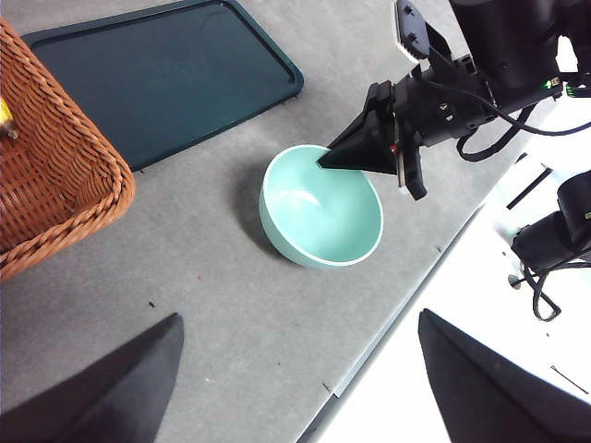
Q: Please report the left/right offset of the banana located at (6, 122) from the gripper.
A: left by 0.212 m
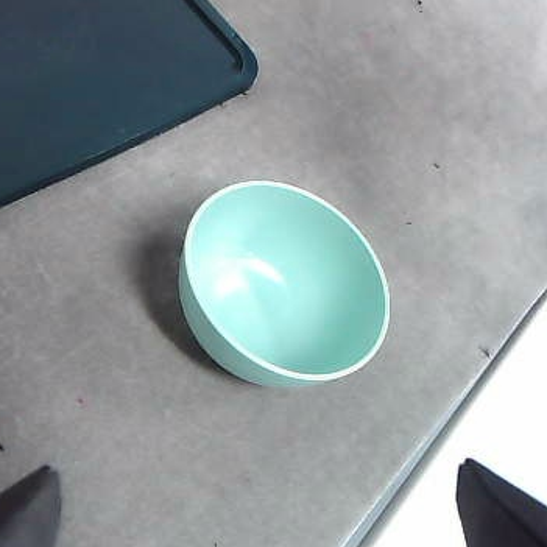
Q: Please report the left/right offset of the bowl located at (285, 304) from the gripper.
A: right by 0.014 m
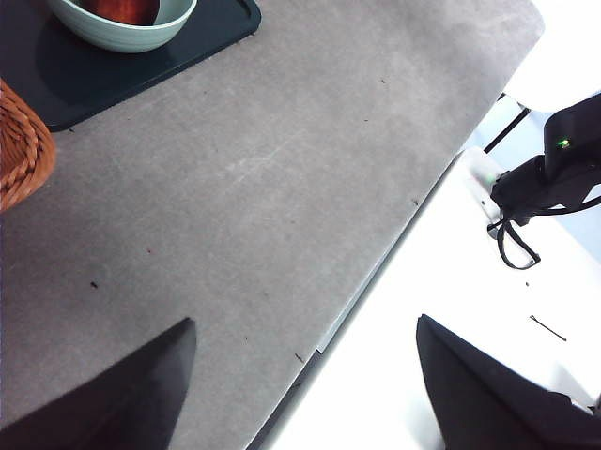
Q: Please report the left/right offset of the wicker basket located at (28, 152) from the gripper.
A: left by 0.160 m
